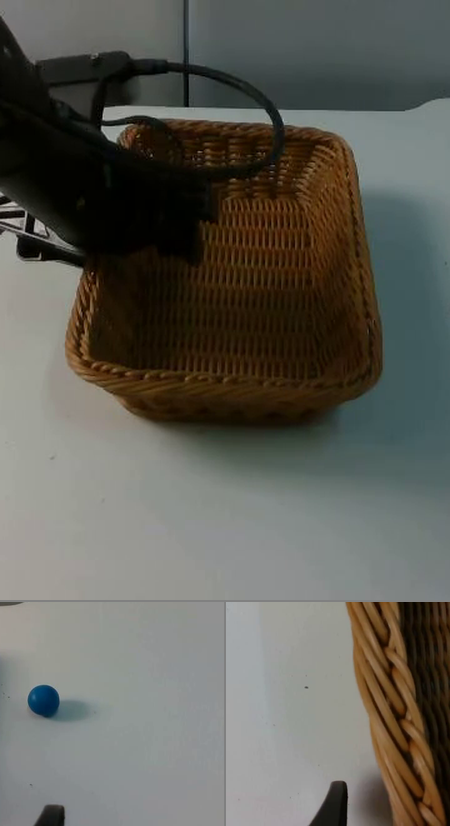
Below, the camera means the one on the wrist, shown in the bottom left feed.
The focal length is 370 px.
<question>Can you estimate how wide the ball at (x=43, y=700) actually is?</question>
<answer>0.043 m</answer>
